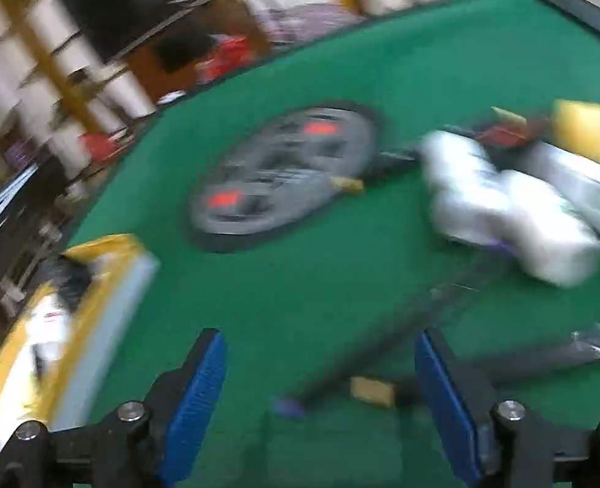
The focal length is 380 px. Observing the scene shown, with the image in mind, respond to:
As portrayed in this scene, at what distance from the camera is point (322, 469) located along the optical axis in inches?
6.46

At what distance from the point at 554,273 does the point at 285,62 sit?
0.614m

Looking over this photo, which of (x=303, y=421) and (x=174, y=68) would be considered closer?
(x=303, y=421)

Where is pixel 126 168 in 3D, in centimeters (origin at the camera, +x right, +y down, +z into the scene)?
(-32.5, -13.8, 64.5)

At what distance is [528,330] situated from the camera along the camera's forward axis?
16.1 cm

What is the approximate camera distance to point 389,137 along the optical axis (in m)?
0.328

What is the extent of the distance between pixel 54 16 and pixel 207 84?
7.921 feet

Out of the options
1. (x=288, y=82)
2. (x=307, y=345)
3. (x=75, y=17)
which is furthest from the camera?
(x=75, y=17)

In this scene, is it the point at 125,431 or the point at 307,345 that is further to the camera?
the point at 307,345

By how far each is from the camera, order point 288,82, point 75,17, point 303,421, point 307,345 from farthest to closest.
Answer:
point 75,17
point 288,82
point 307,345
point 303,421

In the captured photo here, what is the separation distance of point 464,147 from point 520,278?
93 mm

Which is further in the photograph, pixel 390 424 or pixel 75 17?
pixel 75 17

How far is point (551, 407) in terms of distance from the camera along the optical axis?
0.431 feet

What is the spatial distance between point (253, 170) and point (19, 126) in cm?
352.8

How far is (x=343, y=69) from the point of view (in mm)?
494

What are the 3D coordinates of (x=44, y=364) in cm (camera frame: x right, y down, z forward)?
(-26.8, 12.6, 31.4)

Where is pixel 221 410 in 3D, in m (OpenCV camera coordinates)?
(-0.049, 0.102, 0.214)

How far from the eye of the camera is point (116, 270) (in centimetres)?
30.8

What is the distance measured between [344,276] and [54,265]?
0.304 m

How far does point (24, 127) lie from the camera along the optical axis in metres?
2.692

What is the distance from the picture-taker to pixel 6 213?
4.623 ft

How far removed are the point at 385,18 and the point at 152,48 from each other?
7.150 feet

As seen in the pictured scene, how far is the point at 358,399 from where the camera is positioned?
18.3 centimetres
